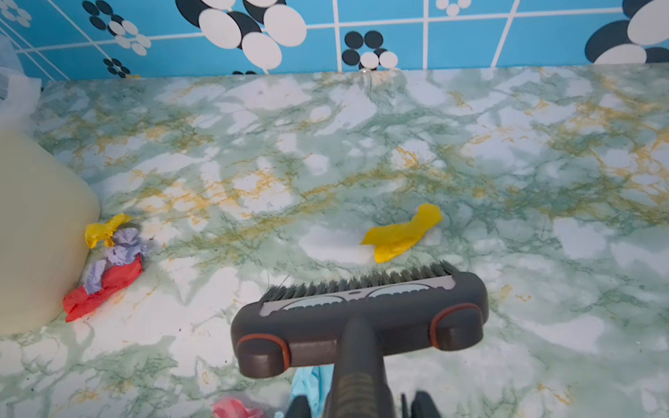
### How far do you reckon the surface at (620, 109) is from the surface at (304, 280)?
39.3 cm

### How far do you reckon the surface at (394, 176) is from the surface at (377, 174)?
2.0 cm

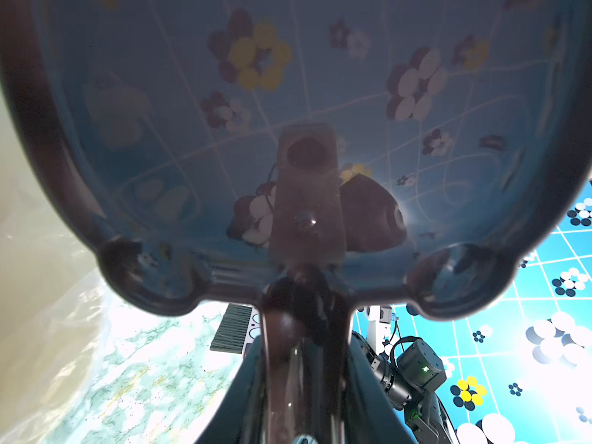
### How far do you reckon the surface at (191, 302) is from the surface at (549, 287)?
103.1 cm

### How far do you reckon the surface at (199, 333) is from the surface at (494, 359)?
86.2 cm

